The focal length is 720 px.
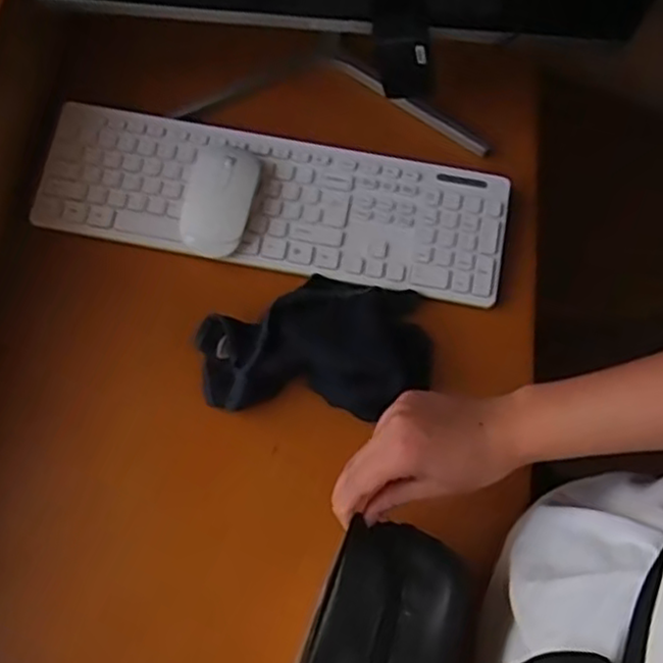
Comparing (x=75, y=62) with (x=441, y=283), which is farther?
(x=75, y=62)

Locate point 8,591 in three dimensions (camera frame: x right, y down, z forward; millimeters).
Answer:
(-273, 219, 594)

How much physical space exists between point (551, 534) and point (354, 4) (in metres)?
0.60

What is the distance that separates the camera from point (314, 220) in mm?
670

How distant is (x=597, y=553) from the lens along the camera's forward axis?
0.43 meters

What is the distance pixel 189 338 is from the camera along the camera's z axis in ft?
2.10

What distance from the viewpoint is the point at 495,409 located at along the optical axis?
489mm

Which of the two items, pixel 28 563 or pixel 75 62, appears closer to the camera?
pixel 28 563

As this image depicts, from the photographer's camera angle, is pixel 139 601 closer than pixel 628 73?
Yes

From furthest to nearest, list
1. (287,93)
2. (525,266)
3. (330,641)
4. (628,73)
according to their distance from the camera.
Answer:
(628,73), (287,93), (525,266), (330,641)

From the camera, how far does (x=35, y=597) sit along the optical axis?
599mm

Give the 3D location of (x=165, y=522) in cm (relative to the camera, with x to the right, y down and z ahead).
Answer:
(-14.6, 16.8, 62.4)

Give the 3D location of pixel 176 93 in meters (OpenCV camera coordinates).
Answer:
(-0.163, -0.251, 0.761)

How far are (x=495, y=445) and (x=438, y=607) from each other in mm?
113

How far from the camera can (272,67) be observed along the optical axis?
736 millimetres

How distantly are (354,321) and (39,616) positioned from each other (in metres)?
0.37

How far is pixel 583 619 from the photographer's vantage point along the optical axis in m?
0.40

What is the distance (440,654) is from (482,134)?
19.28 inches

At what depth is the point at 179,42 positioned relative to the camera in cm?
72.8

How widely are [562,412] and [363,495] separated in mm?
139

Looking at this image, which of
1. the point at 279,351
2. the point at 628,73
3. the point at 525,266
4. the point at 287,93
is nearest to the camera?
the point at 279,351

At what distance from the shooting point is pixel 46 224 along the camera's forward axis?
660 millimetres

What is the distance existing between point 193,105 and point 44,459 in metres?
0.40
